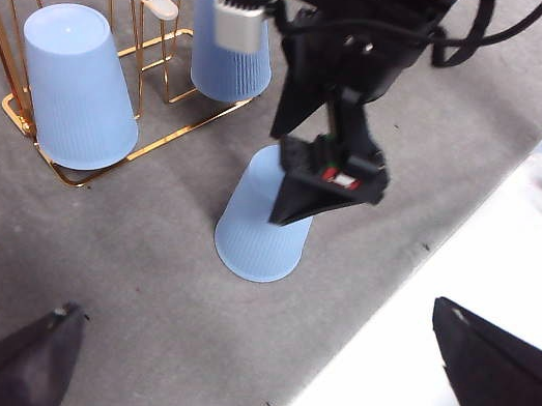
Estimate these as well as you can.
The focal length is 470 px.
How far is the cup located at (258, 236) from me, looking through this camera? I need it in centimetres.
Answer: 37.8 cm.
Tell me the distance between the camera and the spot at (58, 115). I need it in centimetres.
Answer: 34.3 cm.
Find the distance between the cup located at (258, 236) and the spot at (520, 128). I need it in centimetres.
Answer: 41.7 cm.
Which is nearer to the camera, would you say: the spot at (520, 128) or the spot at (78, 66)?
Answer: The spot at (78, 66).
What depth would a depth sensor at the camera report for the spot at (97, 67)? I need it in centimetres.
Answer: 32.8 cm.
